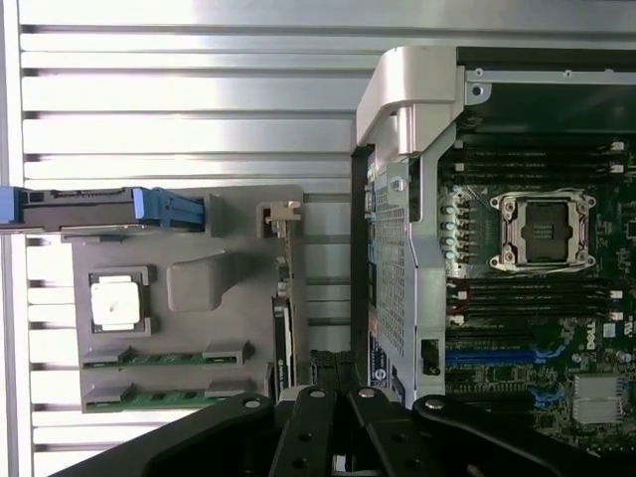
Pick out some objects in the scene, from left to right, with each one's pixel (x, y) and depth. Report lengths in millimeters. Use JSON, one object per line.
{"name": "green RAM module", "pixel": [128, 359], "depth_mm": 357}
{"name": "green RAM module", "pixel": [135, 399], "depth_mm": 355}
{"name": "open computer chassis", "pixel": [494, 204], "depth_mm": 362}
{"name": "green motherboard", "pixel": [538, 235], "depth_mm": 362}

